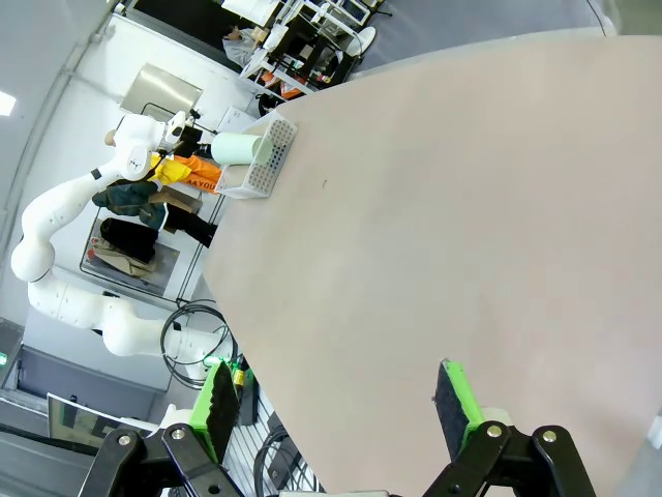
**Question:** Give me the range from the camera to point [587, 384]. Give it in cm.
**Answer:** 22.0 centimetres

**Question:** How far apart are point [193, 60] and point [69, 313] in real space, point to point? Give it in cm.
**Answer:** 388.7 centimetres

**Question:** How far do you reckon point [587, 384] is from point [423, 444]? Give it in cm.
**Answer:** 16.2 centimetres

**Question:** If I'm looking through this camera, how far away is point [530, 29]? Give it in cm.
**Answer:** 144.0 centimetres

